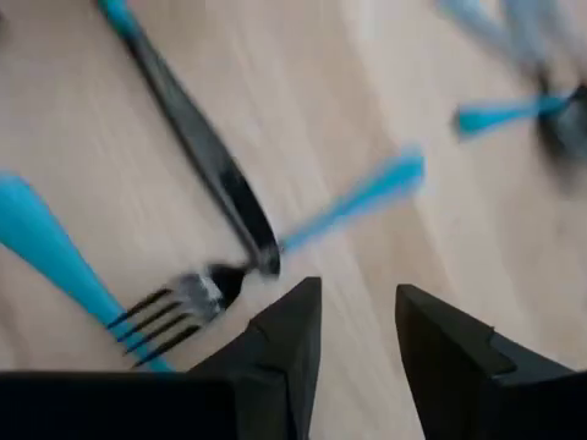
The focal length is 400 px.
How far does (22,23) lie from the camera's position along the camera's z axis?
0.597 feet

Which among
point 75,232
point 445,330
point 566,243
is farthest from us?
point 566,243

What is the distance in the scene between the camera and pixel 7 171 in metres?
0.17

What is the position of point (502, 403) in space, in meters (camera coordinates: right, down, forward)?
(0.029, 0.026, 0.053)

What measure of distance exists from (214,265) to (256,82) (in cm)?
9.7

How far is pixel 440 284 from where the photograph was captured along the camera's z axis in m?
0.21

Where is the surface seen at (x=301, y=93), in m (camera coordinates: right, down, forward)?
(0.005, -0.068, 0.213)

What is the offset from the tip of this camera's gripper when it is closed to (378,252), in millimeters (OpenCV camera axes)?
(26, -2, 99)

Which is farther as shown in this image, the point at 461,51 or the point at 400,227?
the point at 461,51

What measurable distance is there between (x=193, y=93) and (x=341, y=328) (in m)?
0.14

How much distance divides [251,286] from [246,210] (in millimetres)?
36

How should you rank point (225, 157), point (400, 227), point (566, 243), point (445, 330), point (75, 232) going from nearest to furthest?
point (445, 330) → point (75, 232) → point (225, 157) → point (400, 227) → point (566, 243)

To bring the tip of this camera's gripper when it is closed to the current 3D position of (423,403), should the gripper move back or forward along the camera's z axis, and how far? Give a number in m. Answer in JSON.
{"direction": "back", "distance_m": 0.025}

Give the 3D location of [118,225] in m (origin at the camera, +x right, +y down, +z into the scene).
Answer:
(-0.074, 0.002, 0.175)

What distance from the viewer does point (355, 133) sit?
8.55 inches

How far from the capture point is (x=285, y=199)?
0.20 meters

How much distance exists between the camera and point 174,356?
0.559 feet

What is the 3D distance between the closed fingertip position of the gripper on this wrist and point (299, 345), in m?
0.05

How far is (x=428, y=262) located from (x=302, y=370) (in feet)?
0.53

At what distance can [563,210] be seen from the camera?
0.25 meters

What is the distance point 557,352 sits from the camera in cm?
22.4

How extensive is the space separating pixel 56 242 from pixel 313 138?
12.6cm

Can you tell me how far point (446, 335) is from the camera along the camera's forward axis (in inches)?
2.72

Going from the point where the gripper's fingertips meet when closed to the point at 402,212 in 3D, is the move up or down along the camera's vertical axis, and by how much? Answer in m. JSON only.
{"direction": "up", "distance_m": 0.024}

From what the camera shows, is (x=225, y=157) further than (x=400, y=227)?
No

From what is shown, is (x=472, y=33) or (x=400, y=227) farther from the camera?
(x=472, y=33)

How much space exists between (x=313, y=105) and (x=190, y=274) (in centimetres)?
10.8
